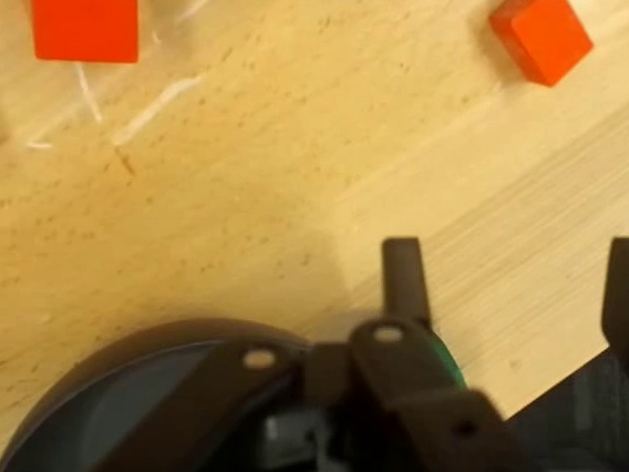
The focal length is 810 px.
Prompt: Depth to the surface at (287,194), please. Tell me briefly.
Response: Maybe 354 mm.

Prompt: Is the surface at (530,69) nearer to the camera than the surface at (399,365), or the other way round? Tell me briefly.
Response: Looks like the surface at (399,365).

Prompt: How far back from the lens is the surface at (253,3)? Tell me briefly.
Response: Depth: 324 mm.

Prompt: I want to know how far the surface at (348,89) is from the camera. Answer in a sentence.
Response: The camera is 346 mm from the surface at (348,89).

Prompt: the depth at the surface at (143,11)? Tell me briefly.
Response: 314 mm.

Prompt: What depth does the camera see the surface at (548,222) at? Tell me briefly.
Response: Close to 398 mm.

